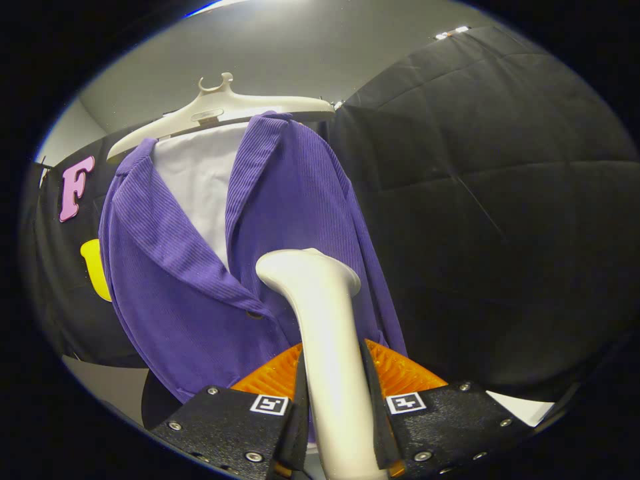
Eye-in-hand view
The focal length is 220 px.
1. If I'm looking through this camera, how far away is the steamer at x=323, y=333, in meters? No need to be exact.
around 0.11 metres
2. I need to know: is the jacket at x=273, y=223 over 0.17 metres from the camera? (Y/N)
Y
3. Estimate depth: the white shirt at x=200, y=180. (in meters) No need to be exact.
around 0.22 metres
4. distance camera pixel x=362, y=323
(in meters) No need to be exact.
around 0.24 metres
